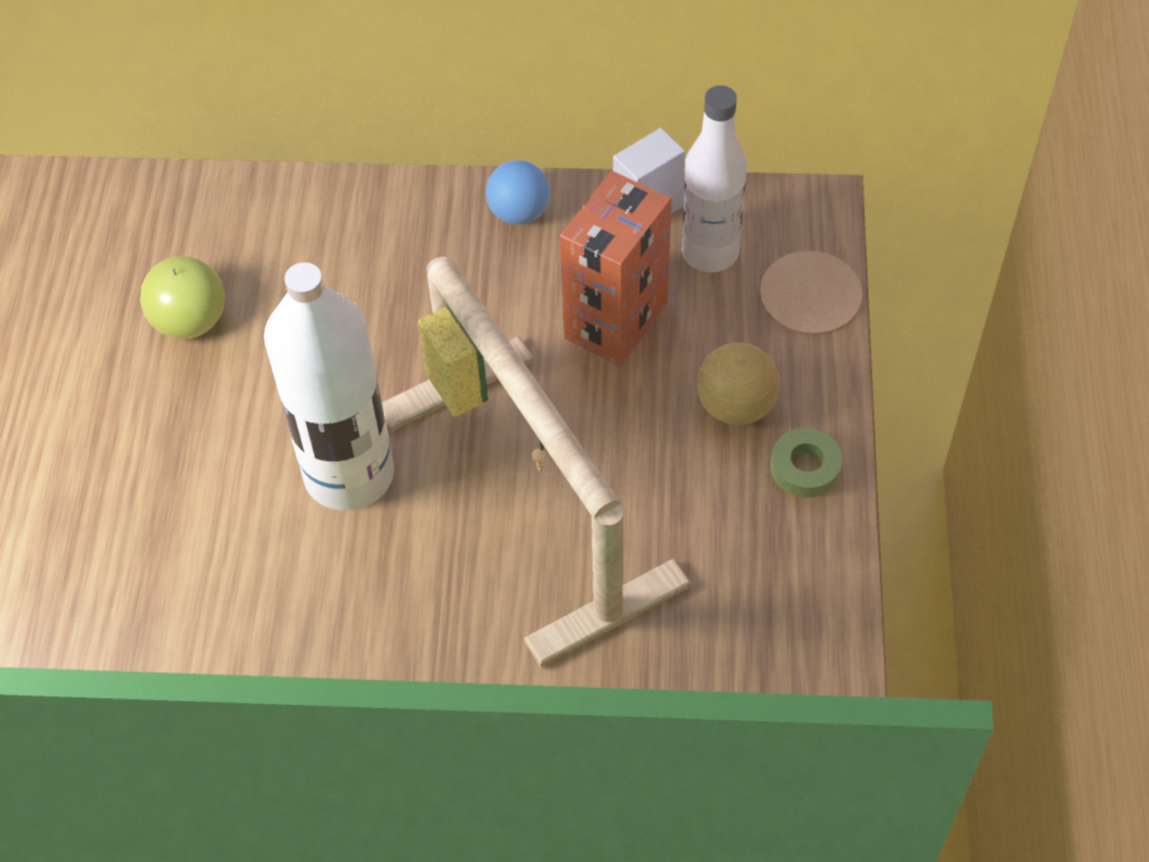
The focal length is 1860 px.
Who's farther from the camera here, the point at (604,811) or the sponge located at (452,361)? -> the sponge located at (452,361)
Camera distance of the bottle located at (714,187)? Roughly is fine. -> 1.8 meters
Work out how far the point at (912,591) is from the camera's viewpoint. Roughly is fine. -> 2.4 meters
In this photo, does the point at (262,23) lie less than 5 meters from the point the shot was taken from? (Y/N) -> Y
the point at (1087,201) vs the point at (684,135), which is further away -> the point at (684,135)
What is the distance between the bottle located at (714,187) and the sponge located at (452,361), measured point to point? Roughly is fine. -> 0.3 meters
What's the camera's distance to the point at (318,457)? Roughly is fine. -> 1.7 meters
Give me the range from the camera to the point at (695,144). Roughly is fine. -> 1.8 meters
